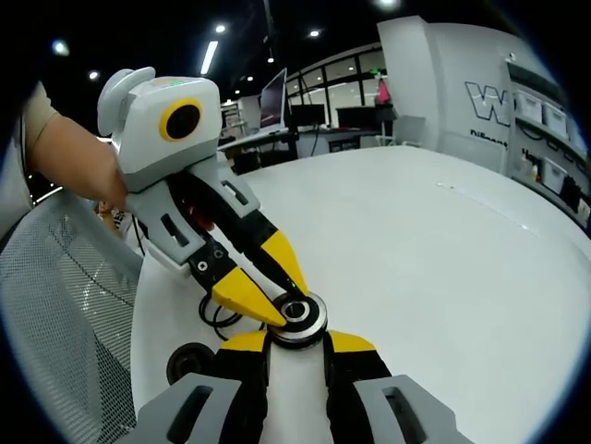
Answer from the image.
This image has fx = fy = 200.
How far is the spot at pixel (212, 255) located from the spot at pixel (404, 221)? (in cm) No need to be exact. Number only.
24
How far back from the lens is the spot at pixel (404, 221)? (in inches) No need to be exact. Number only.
9
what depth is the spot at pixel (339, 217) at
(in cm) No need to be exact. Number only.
27
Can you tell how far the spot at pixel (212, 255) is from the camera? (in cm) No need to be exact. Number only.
10
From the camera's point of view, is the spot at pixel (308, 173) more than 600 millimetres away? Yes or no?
No
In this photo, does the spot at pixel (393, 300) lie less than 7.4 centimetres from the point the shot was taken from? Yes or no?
No
